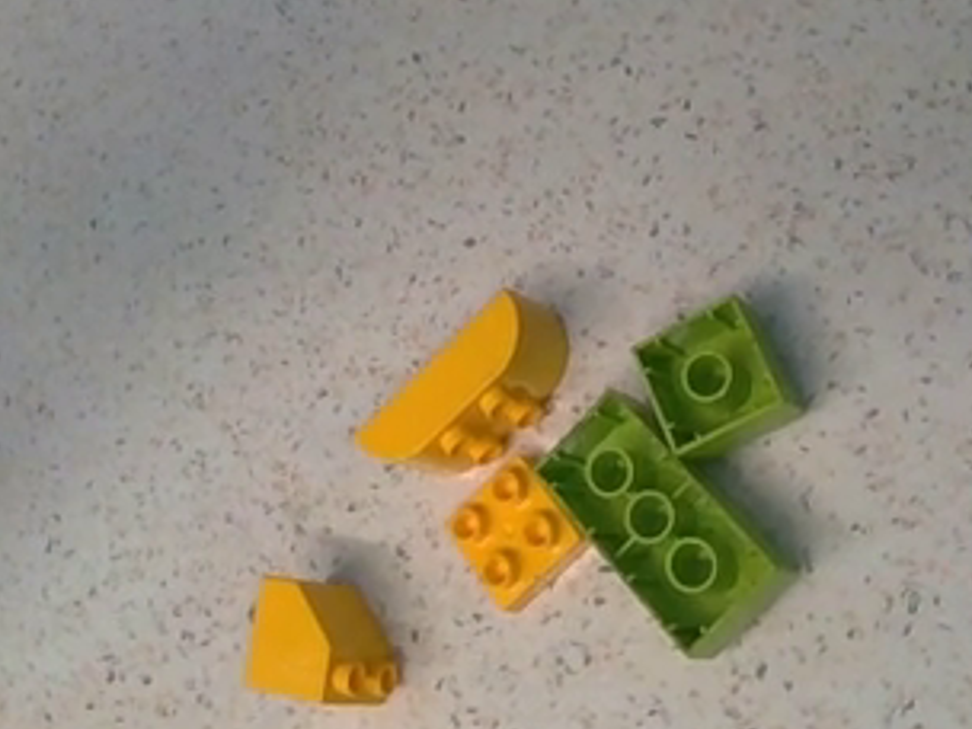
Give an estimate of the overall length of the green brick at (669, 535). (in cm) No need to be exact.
Approximately 7 cm.

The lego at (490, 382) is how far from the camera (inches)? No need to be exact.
Maybe 14 in.

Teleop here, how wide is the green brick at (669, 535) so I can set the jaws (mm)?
It measures about 31 mm.

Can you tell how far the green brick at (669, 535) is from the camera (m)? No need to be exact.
The green brick at (669, 535) sits about 0.32 m away.

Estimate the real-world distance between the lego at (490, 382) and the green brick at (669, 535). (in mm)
They're about 63 mm apart.

